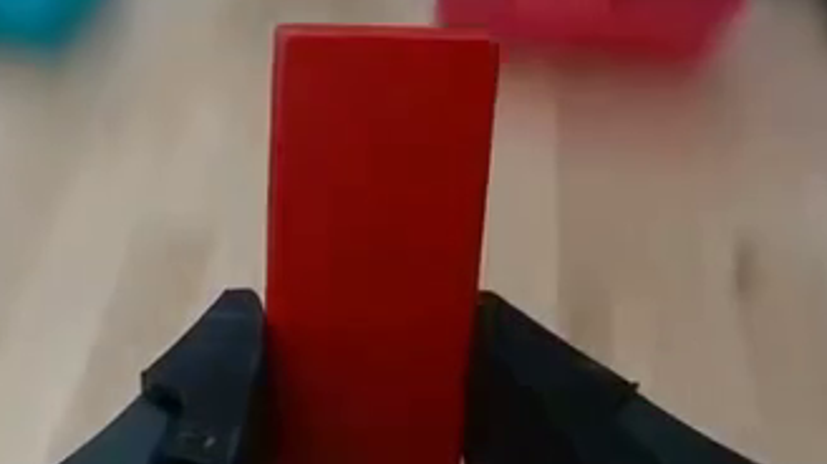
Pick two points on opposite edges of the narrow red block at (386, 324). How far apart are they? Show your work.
True size ≈ 2.4 cm
Edges: (268, 318), (470, 329)
Apparent size = sqrt((470 - 268)^2 + (329 - 318)^2) = 202 px
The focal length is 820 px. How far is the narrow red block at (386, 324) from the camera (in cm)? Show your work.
Distance from the camera = focal length * true size / apparent size = 820 * 2.4 / 202 = 9.7 cm
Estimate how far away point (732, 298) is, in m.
0.428
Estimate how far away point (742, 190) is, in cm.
47.2
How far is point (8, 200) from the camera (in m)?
0.485
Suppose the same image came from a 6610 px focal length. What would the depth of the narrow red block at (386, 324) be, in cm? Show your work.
Distance from the camera = focal length * true size / apparent size = 6610 * 2.4 / 202 = 78.5 cm
